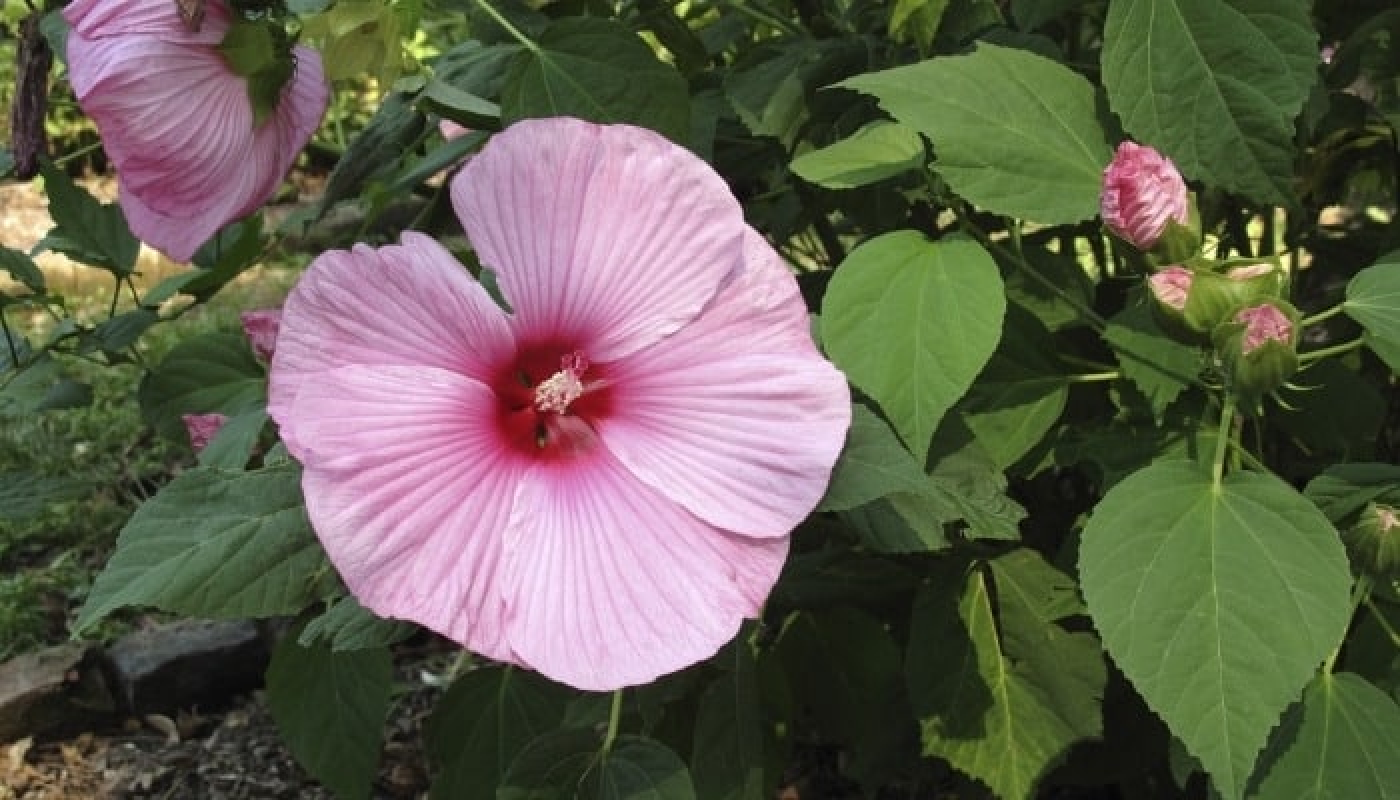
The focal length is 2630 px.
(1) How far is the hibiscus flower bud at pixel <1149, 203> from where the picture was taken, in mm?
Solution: 1015 millimeters
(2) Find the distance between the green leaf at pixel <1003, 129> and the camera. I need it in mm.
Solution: 1060 millimeters
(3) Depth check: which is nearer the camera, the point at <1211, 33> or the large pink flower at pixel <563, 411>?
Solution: The large pink flower at pixel <563, 411>
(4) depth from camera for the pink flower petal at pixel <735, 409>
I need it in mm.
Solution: 897 millimeters
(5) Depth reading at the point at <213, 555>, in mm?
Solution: 964 millimeters
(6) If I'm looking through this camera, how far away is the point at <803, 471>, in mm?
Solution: 883 millimeters
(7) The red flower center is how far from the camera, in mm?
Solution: 906 millimeters
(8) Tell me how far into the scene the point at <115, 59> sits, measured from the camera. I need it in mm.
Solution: 961 millimeters
